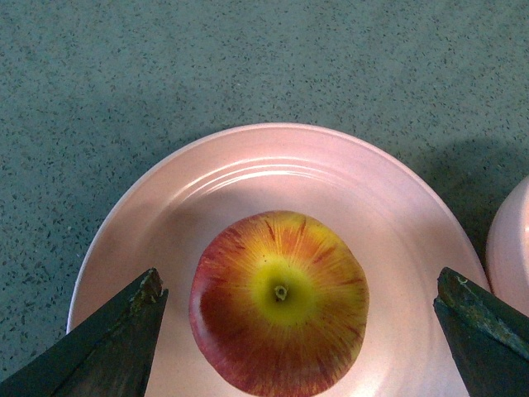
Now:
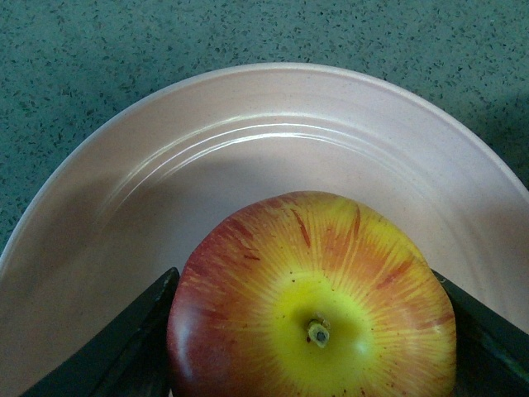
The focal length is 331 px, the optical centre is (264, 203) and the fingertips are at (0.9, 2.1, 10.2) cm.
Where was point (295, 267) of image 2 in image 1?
[266, 252]
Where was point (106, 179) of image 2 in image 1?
[152, 205]
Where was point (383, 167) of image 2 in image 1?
[351, 195]
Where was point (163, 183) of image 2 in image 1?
[190, 207]
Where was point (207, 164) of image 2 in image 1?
[223, 193]
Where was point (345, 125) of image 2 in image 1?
[324, 165]
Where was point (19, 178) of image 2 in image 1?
[83, 204]
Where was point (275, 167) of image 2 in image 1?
[272, 195]
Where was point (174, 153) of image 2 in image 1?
[199, 186]
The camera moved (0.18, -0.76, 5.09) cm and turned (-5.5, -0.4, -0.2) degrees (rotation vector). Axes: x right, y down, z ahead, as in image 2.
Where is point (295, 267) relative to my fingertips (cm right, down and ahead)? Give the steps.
Same point in image 1: (266, 252)
Lens distortion: small
Without the rotation = (266, 252) rotated by (5.5, 0.4, 0.2) degrees = (268, 220)
Disparity in y = 220 - 267 = -47 px
Pixels from centre = 220 - 203 = 17 px
Depth = (focal length · move down - pixels from centre · move ahead) / disparity = (331 · (-0.76) - 17 · 5.09) / (-47) = (-251.56 - 86.53) / (-47) = -338.09 / (-47) = 7.2 cm
Right of the camera = (x - centre x) · depth / focal length = (295 - 264) · 7.2 / 331 = 0.7 cm
Down from the camera = (y - centre y) · depth / focal length = (267 - 203) · 7.2 / 331 = 1.4 cm
From the fingertips = (right, down, depth) - fingertips = (0.7, 1.4, 7.2) - (0.9, 2.1, 10.2) = (-0.2, -0.7, -3.0) cm
Between the fingers? no
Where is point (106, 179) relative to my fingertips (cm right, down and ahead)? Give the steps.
Same point in image 1: (152, 205)
Lens distortion: small
Without the rotation = (152, 205) rotated by (5.5, 0.4, 0.2) degrees = (154, 173)
Disparity in x = 154 - 106 = 48 px
Pixels from centre = 154 - 264 = -110 px
Depth = (focal length · move right - pixels from centre · move ahead) / disparity = (331 · 0.18 - (-110) · 5.09) / 48 = (59.58 - (-559.9)) / 48 = 619.48 / 48 = 12.9 cm
Right of the camera = (x - centre x) · depth / focal length = (106 - 264) · 12.9 / 331 = -6.2 cm
Down from the camera = (y - centre y) · depth / focal length = (179 - 203) · 12.9 / 331 = -0.9 cm
From the fingertips = (right, down, depth) - fingertips = (-6.2, -0.9, 12.9) - (0.9, 2.1, 10.2) = (-7.1, -3.0, 2.7) cm
Between the fingers? no
